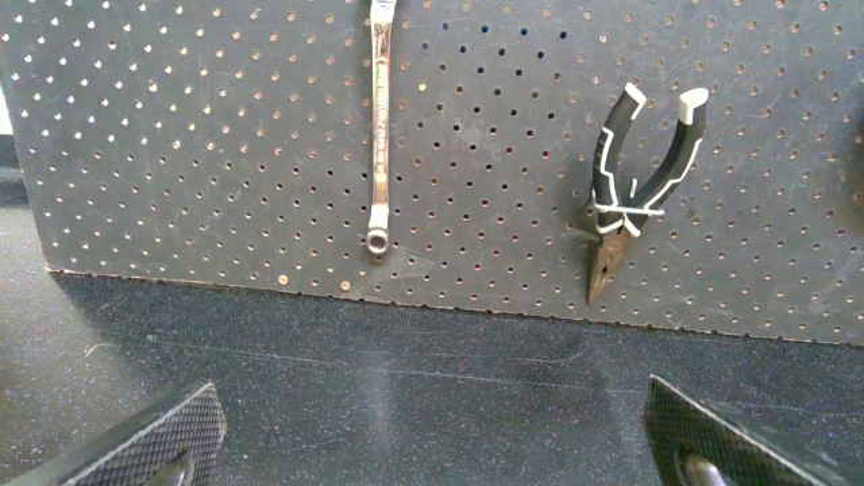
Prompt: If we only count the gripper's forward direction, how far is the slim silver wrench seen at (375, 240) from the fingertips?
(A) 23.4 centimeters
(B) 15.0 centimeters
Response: (A) 23.4 centimeters

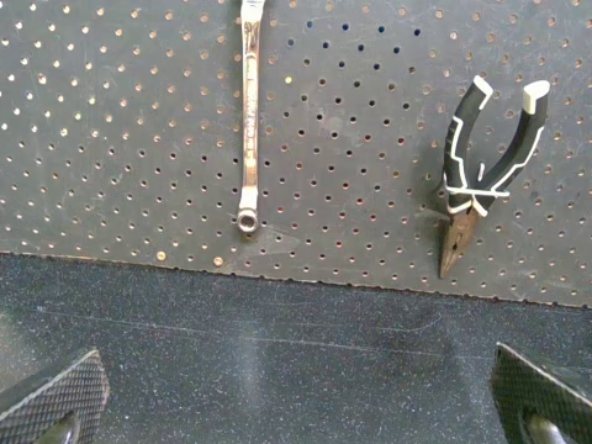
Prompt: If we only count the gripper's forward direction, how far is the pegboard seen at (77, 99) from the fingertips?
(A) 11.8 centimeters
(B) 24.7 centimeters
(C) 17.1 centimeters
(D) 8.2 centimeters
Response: (B) 24.7 centimeters

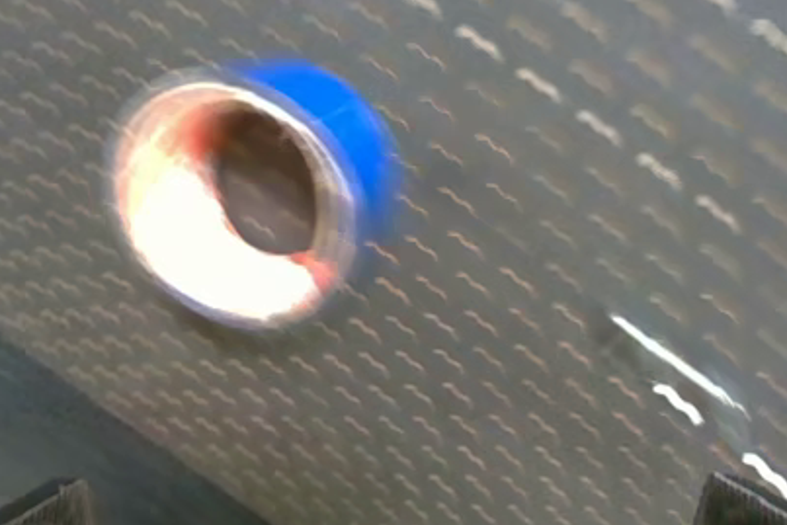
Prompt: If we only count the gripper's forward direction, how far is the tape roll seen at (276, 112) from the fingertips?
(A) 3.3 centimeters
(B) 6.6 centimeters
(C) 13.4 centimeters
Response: (C) 13.4 centimeters

